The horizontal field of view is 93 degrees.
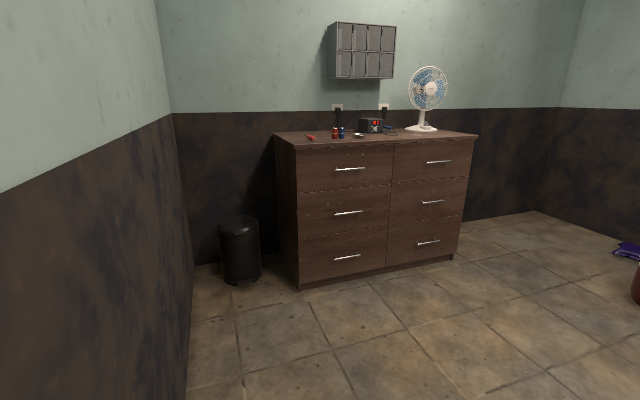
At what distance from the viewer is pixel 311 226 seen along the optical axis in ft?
5.451

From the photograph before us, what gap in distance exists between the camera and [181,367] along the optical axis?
115.4 centimetres

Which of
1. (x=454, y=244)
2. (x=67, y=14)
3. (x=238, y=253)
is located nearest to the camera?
(x=67, y=14)

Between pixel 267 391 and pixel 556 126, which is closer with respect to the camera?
pixel 267 391

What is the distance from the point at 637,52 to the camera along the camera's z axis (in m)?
2.226

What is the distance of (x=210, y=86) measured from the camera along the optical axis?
177.8 centimetres

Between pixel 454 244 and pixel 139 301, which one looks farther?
pixel 454 244

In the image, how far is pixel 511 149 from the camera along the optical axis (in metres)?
2.715

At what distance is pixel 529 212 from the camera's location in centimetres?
302.9

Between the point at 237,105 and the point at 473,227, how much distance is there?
7.166 feet

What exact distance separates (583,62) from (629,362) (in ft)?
7.811

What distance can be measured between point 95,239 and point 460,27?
2541 millimetres

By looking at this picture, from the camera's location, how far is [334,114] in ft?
6.804

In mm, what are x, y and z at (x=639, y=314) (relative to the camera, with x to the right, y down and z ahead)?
(1687, 605, 1612)

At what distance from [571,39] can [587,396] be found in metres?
2.748

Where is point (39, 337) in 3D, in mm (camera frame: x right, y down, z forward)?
(-304, 149, 331)

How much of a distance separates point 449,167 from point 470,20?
1.189 metres

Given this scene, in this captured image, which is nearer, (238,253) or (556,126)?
(238,253)

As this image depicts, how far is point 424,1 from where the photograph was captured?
2.047m

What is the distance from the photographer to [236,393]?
1.183 m

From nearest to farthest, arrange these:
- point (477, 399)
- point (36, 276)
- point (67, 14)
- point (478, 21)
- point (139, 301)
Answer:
1. point (36, 276)
2. point (67, 14)
3. point (139, 301)
4. point (477, 399)
5. point (478, 21)

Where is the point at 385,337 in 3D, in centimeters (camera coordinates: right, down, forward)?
(31.3, 65.7, 145.8)

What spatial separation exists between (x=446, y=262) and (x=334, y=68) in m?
1.485
